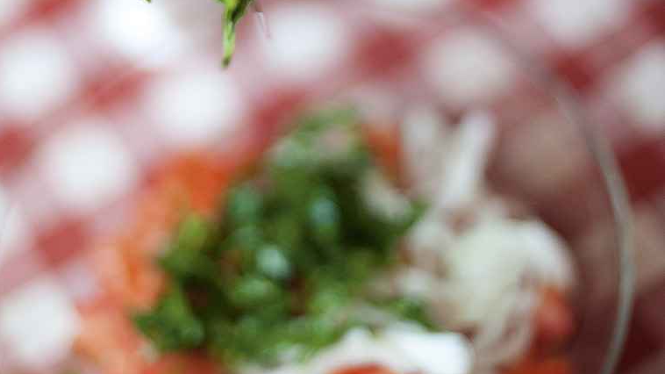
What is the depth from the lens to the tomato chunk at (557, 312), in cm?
67.7
